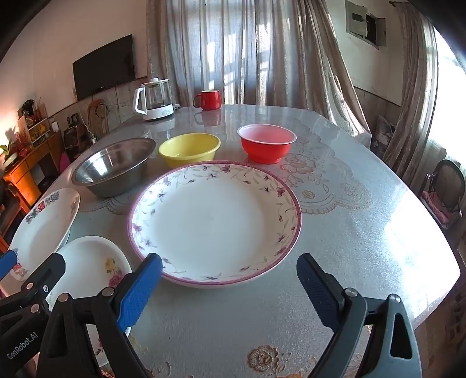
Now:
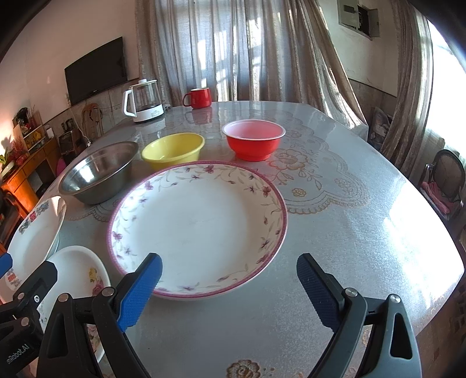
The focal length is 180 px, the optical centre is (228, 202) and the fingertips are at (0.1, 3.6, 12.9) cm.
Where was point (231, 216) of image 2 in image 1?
[248, 213]
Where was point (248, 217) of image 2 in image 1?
[264, 214]
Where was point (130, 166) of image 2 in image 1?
[147, 162]
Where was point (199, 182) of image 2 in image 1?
[215, 180]
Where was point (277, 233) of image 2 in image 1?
[292, 229]
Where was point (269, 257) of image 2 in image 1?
[286, 250]
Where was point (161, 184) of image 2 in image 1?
[178, 181]
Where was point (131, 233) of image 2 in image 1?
[150, 226]
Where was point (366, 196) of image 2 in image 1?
[369, 200]
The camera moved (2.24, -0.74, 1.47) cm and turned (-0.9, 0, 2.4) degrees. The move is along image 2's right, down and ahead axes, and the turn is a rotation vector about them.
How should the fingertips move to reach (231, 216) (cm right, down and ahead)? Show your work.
Same point in image 1: (248, 213)
Lens distortion: small
With the camera's turn undone = (248, 213) rotated by (0.9, 0, -2.4) degrees = (248, 209)
Shift in x = 248 - 231 = 17 px
Pixels from centre = 248 - 228 = 20 px
Depth = (focal length * move right - pixels from centre * move ahead) / shift = (180 * 2.24 - 20 * 1.47) / 17 = (403.2 - 29.4) / 17 = 373.8 / 17 = 22.0 cm
Right of the camera = (x - centre x) * depth / focal length = (231 - 228) * 22.0 / 180 = 0.4 cm
Down from the camera = (y - centre y) * depth / focal length = (216 - 202) * 22.0 / 180 = 1.7 cm
From the fingertips = (right, down, depth) - fingertips = (0.4, 1.7, 22.0) - (0.1, 3.6, 12.9) = (0.3, -1.9, 9.1) cm
Between the fingers? no
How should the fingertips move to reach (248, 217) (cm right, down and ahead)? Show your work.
Same point in image 1: (264, 214)
Lens distortion: small
With the camera's turn undone = (264, 214) rotated by (0.9, 0, -2.4) degrees = (264, 210)
Shift in x = 264 - 248 = 16 px
Pixels from centre = 264 - 228 = 36 px
Depth = (focal length * move right - pixels from centre * move ahead) / shift = (180 * 2.24 - 36 * 1.47) / 16 = (403.2 - 52.92) / 16 = 350.28 / 16 = 21.9 cm
Right of the camera = (x - centre x) * depth / focal length = (248 - 228) * 21.9 / 180 = 2.4 cm
Down from the camera = (y - centre y) * depth / focal length = (217 - 202) * 21.9 / 180 = 1.8 cm
From the fingertips = (right, down, depth) - fingertips = (2.4, 1.8, 21.9) - (0.1, 3.6, 12.9) = (2.3, -1.8, 9.0) cm
Between the fingers? no
